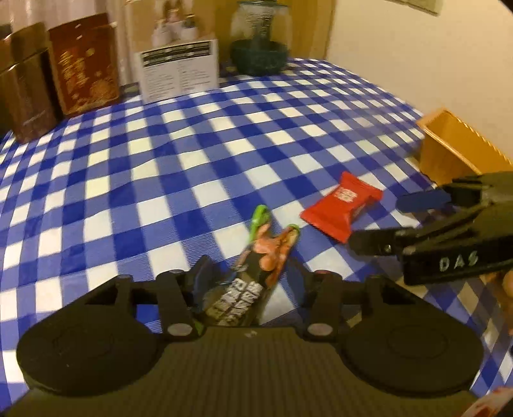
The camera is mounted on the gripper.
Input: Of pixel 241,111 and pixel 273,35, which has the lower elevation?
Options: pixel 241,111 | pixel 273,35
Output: pixel 241,111
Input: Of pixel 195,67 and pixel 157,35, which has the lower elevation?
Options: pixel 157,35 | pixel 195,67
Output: pixel 195,67
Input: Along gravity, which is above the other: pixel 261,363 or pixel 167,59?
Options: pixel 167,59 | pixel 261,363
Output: pixel 261,363
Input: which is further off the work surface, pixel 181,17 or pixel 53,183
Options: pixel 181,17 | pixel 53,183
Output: pixel 181,17
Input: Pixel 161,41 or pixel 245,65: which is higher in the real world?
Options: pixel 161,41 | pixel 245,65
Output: pixel 161,41
